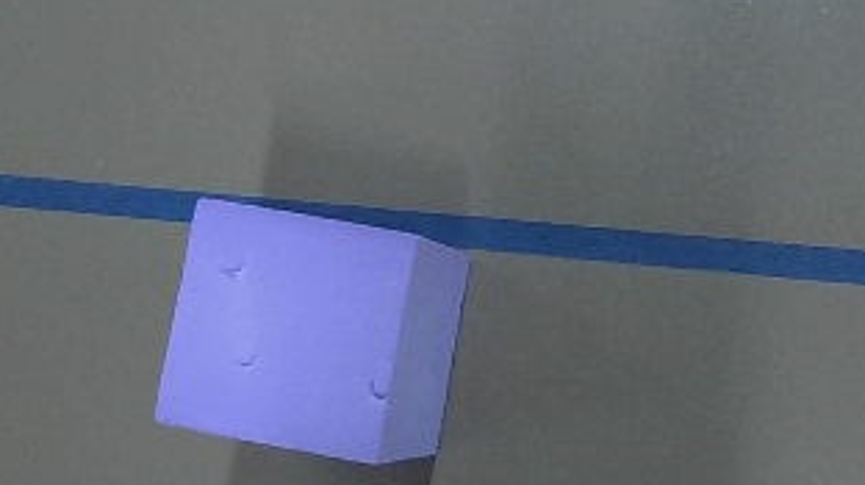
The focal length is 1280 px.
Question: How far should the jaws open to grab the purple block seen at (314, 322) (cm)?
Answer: 7.8 cm

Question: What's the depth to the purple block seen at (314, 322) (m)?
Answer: 0.331 m

